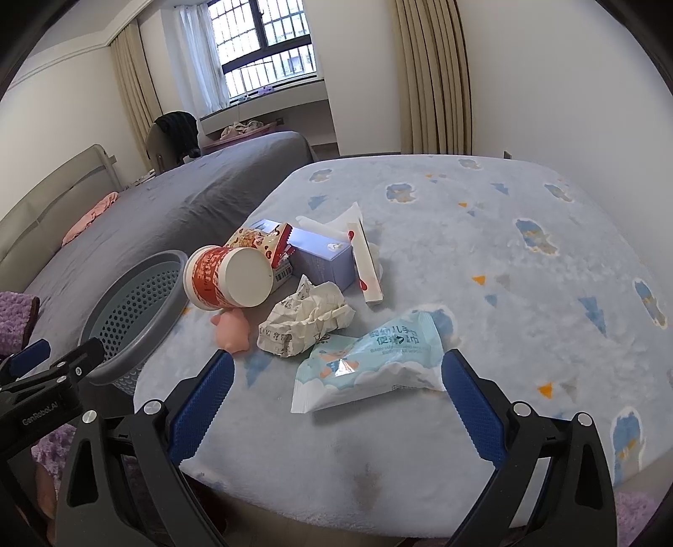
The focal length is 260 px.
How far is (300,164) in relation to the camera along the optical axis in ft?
3.48

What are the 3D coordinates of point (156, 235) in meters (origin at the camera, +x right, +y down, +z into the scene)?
(-0.431, -0.123, 0.495)

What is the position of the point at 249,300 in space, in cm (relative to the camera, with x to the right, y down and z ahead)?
(-7.9, 1.2, 22.0)

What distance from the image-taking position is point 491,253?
267mm

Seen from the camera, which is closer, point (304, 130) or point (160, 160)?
point (160, 160)

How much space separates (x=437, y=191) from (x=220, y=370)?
16.71 inches

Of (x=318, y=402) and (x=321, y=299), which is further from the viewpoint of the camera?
(x=321, y=299)

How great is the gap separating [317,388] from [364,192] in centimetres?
36.2

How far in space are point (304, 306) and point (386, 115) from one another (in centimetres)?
196.8

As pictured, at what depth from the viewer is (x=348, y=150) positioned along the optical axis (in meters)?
1.91

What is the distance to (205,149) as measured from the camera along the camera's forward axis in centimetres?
201.1

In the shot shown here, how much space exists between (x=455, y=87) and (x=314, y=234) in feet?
5.89

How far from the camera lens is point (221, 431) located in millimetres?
171

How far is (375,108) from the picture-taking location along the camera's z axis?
5.249 feet

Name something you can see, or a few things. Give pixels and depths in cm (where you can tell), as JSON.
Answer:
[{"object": "snack wrapper", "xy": [257, 242]}, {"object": "lilac box", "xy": [322, 257], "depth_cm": 24.1}, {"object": "pink pig toy", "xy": [231, 330], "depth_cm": 22.1}, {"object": "long white stick pack", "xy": [366, 261], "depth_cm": 24.3}, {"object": "pale blue blanket", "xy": [484, 236], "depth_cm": 29.2}, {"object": "blue wipes packet", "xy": [370, 362], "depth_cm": 16.2}]

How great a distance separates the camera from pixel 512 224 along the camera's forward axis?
30.0cm

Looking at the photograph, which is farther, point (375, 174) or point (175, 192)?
point (175, 192)

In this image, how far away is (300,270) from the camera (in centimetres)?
28.2
